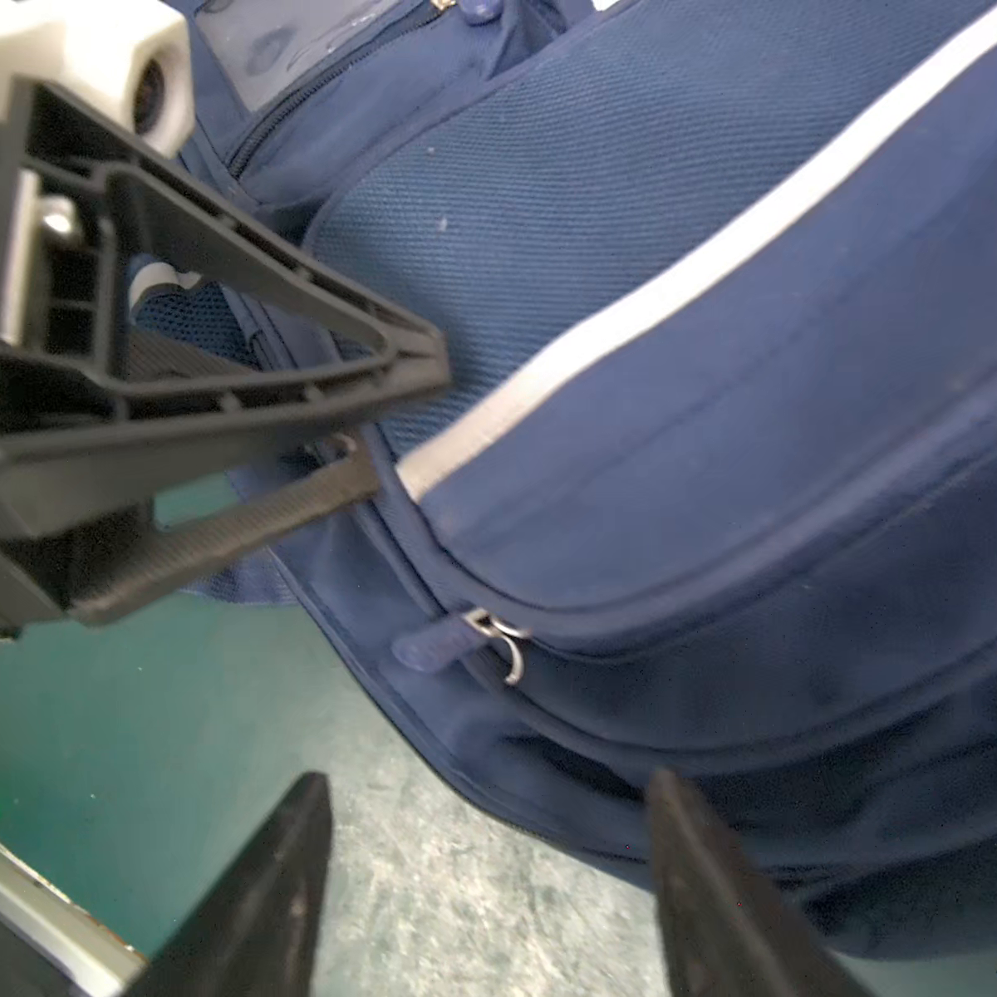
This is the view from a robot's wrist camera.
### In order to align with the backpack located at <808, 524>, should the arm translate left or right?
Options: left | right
right

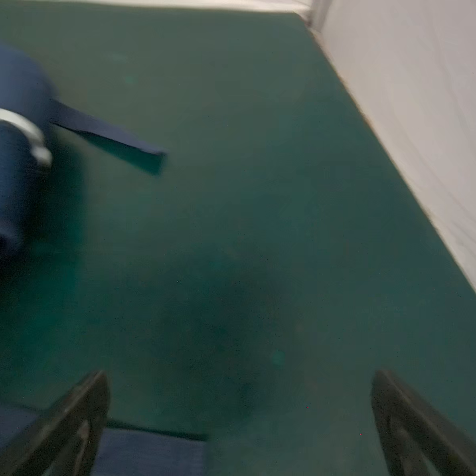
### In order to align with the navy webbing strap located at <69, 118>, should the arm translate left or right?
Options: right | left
left

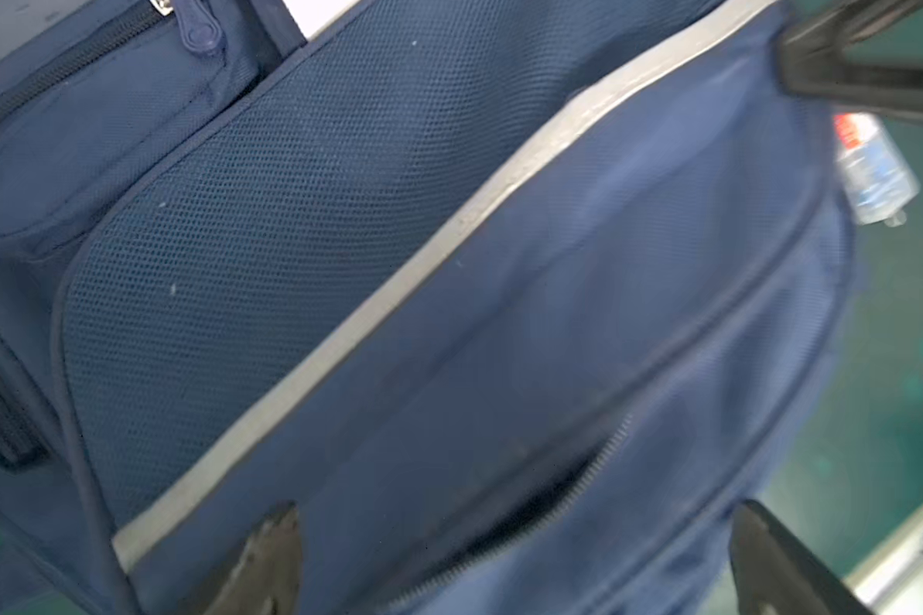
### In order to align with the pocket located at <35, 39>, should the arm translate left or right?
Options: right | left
left

